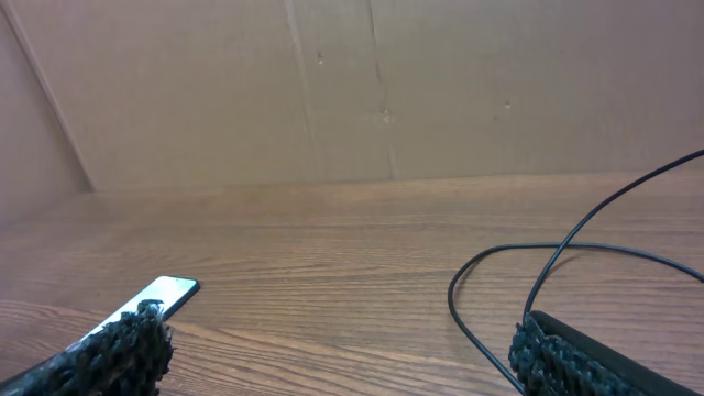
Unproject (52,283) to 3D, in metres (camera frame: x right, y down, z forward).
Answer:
(-0.454, 0.133, 0.541)

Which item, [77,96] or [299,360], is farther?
[77,96]

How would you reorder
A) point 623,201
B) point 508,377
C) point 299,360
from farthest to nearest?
point 623,201
point 299,360
point 508,377

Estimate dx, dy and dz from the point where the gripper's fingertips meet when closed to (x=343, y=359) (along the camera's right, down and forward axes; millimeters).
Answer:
(-5, 109, 221)

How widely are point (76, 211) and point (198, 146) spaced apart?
351mm

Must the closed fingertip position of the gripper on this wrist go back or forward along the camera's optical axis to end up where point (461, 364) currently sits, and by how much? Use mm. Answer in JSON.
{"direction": "forward", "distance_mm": 193}

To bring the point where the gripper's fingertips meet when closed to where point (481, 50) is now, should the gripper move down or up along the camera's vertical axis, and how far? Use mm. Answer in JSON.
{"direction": "up", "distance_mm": 250}

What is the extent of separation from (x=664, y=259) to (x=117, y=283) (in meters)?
0.662

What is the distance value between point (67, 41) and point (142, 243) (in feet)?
1.714

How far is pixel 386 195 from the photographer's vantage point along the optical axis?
0.596 meters

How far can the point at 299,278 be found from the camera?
43.4 cm

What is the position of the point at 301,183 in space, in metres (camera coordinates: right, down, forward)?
(-0.095, -0.026, 0.722)

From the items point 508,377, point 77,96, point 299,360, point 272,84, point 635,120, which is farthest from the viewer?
point 77,96

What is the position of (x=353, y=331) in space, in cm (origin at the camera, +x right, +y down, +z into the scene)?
(0.4, 12.9, 34.1)

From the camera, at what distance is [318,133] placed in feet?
2.187

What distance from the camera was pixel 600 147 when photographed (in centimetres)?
52.2

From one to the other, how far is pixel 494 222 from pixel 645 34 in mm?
306

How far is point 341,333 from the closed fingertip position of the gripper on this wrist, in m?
0.266

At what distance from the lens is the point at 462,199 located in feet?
1.757

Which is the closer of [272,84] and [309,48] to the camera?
[309,48]

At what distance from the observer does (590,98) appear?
50.0cm

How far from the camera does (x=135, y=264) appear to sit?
54.6 centimetres

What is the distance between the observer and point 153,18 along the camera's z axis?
2.232 feet

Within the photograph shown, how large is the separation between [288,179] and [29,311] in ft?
1.450

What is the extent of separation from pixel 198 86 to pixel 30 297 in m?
0.446

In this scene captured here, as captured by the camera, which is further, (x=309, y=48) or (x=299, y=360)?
(x=309, y=48)

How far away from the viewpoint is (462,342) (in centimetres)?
30.8
